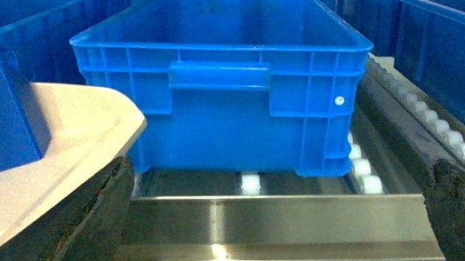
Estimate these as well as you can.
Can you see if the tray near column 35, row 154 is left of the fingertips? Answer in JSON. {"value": true}
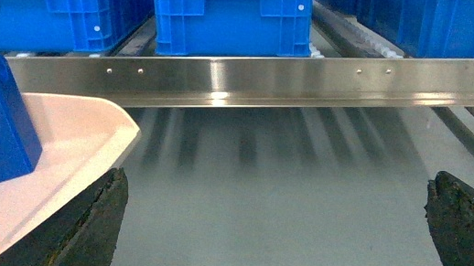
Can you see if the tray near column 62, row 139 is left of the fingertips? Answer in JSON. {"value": true}
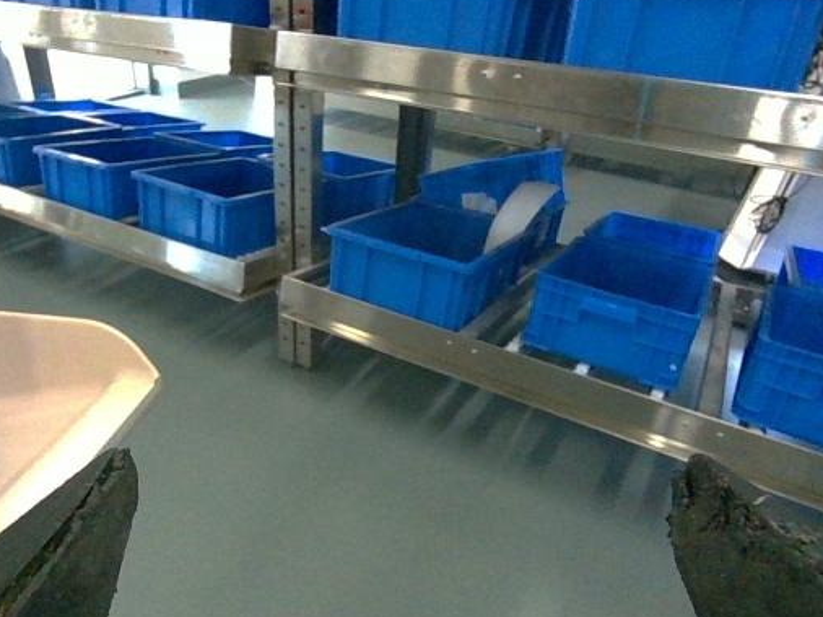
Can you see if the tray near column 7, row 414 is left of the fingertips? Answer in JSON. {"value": true}
